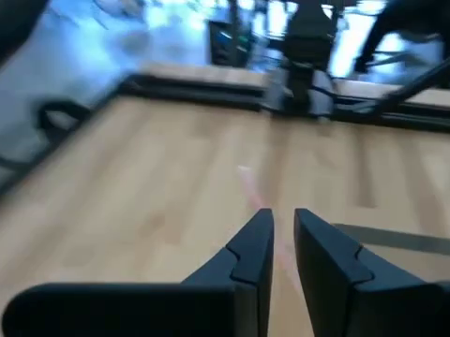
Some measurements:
Prompt: Should the end effector go left or right so it's aligned with the utensil at (x=254, y=191)?
Response: left

Prompt: Estimate depth: the utensil at (x=254, y=191). Roughly is fine. Don't use digits.
Response: forty-three centimetres

